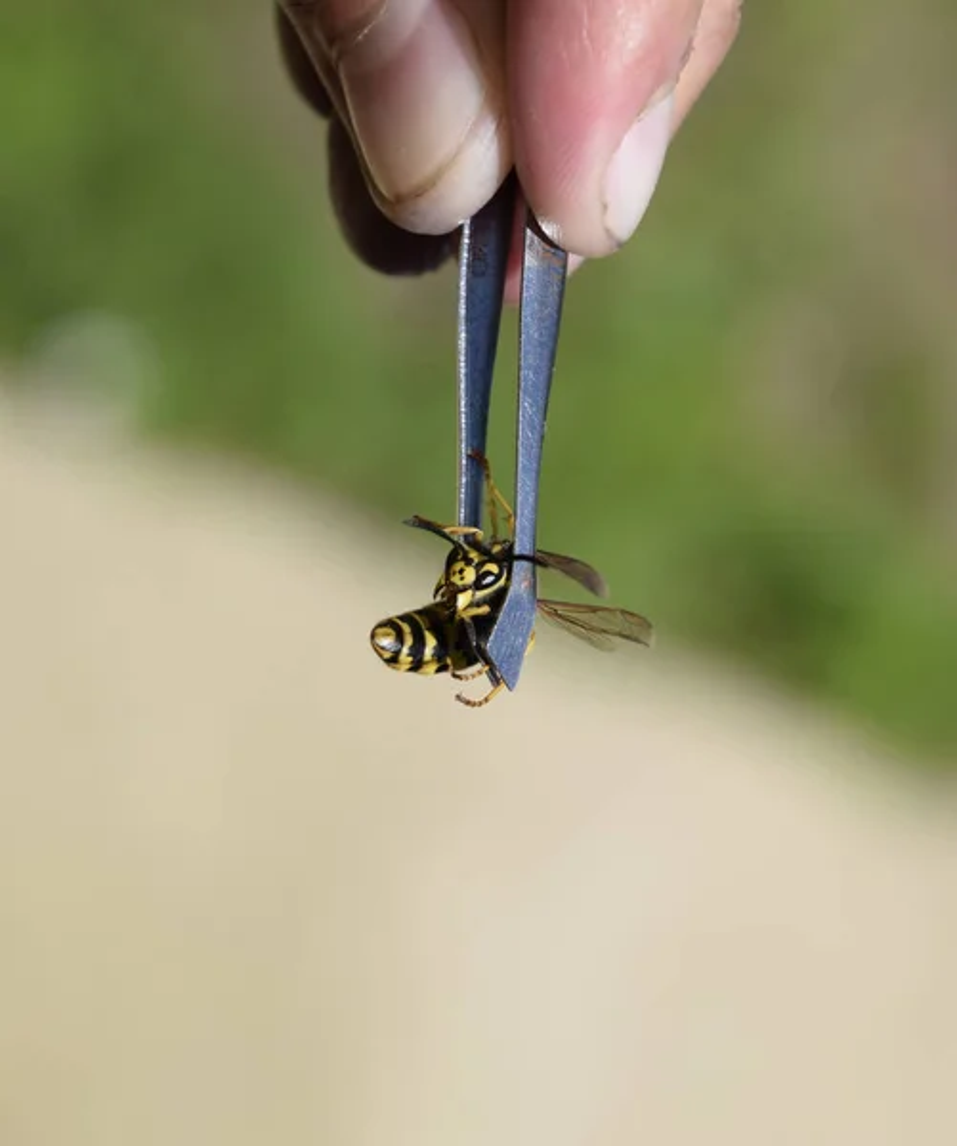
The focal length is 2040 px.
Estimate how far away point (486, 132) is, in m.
0.168
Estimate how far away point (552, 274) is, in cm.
16.2
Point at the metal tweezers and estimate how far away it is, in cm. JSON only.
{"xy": [531, 394], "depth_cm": 15.5}
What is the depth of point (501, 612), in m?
0.155
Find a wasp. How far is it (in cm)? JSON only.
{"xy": [484, 602], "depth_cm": 15.6}
